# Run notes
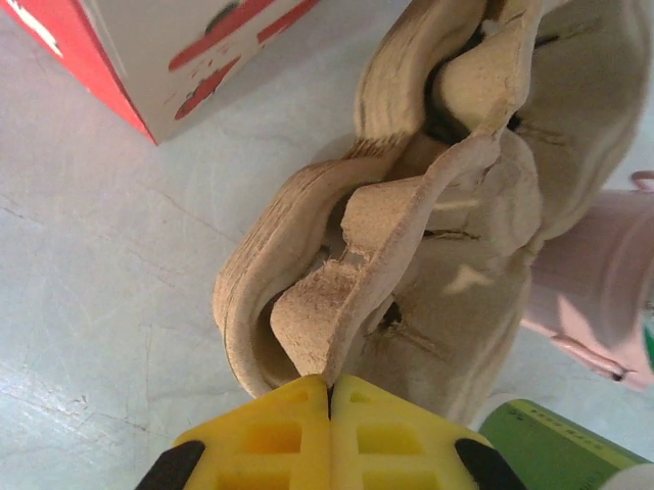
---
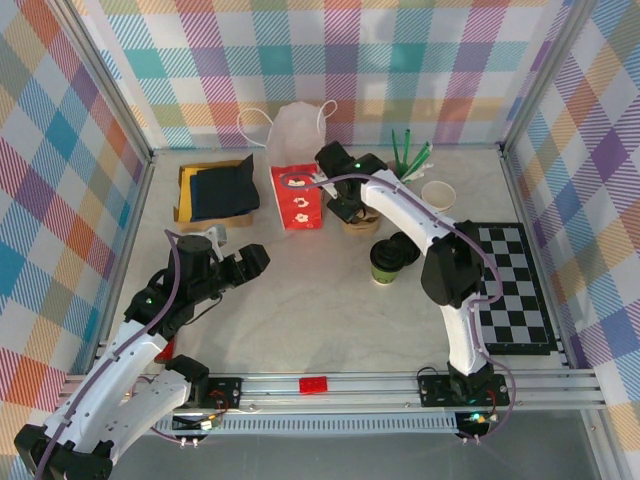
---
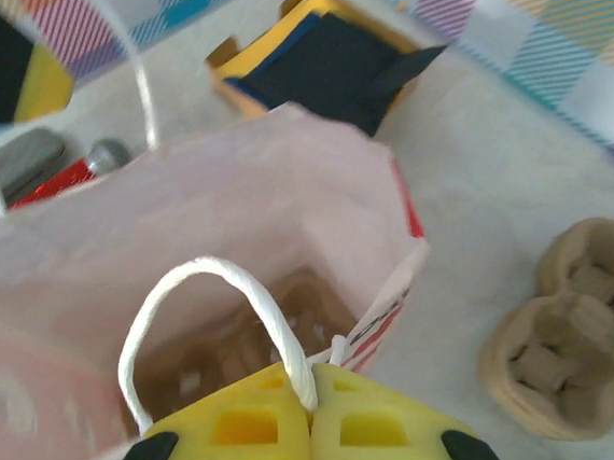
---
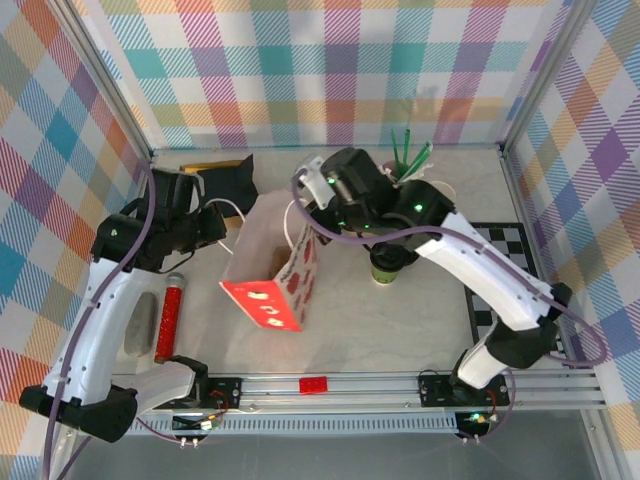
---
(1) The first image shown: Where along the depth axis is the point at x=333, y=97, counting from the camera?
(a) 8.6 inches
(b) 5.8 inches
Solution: a
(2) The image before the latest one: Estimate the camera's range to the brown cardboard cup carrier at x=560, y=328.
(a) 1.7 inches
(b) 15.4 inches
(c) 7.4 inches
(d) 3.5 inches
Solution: b
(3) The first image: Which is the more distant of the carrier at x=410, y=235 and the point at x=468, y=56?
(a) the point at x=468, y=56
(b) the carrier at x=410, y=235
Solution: a
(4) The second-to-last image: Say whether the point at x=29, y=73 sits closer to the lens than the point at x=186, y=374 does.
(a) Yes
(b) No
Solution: a
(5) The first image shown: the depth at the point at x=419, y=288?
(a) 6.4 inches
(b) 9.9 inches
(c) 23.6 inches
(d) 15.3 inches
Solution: a
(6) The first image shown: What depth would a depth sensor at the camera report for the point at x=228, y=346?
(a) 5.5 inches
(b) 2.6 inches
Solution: a
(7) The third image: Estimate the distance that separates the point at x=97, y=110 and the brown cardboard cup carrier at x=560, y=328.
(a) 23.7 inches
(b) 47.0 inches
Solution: a
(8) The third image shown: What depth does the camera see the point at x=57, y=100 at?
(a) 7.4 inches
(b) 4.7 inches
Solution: a
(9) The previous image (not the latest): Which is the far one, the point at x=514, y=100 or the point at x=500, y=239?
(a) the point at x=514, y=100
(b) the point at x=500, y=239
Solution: a
